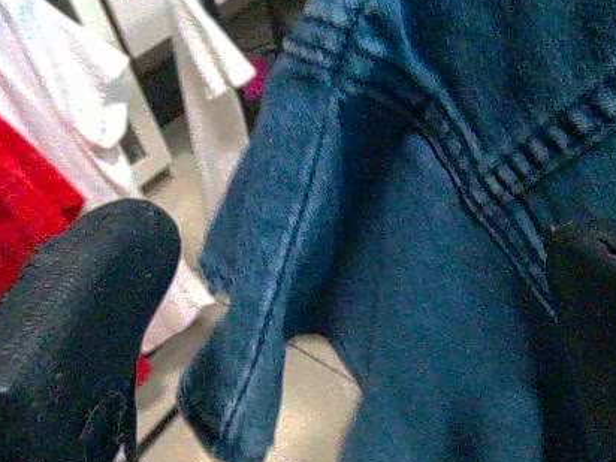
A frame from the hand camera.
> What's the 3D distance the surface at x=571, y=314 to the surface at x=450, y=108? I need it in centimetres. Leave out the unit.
6
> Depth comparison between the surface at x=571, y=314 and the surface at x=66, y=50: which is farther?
surface at x=66, y=50
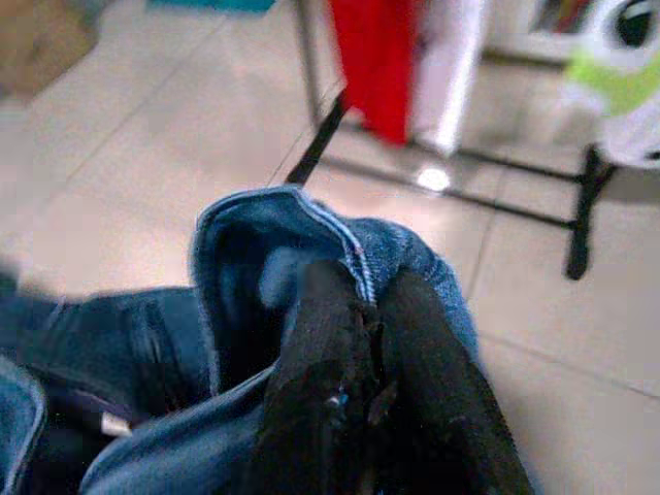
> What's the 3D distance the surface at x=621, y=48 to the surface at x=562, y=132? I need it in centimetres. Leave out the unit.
35
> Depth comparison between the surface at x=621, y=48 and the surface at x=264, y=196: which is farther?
surface at x=621, y=48
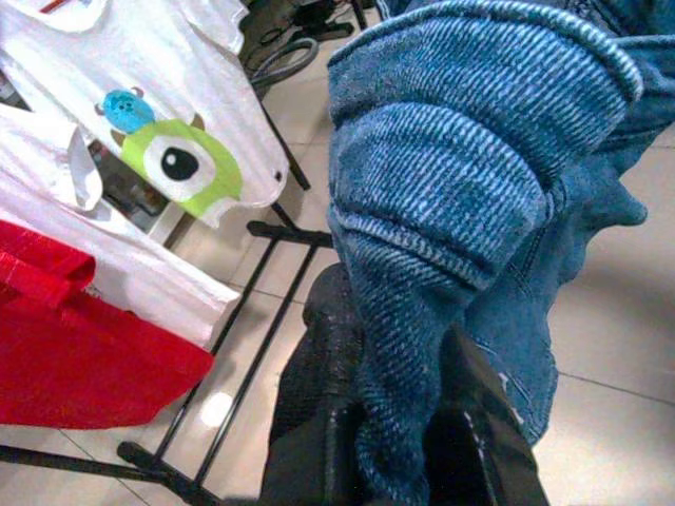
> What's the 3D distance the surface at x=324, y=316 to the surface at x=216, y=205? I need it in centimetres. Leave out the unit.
92
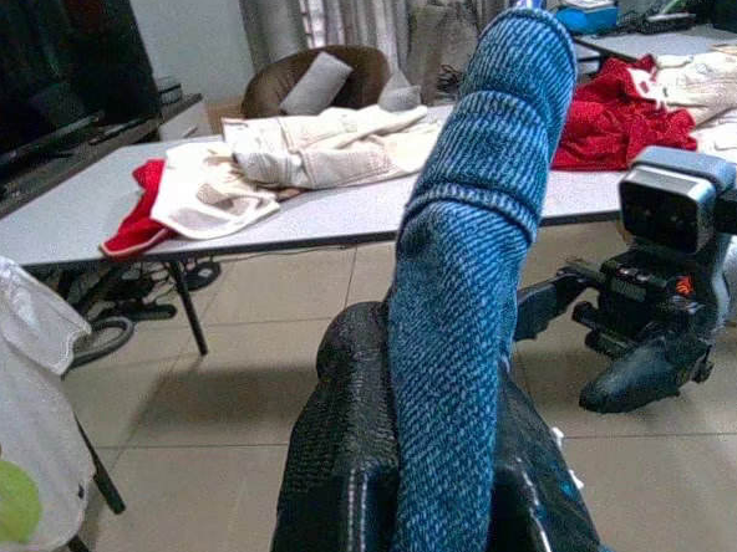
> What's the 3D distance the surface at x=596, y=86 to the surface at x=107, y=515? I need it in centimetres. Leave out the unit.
133
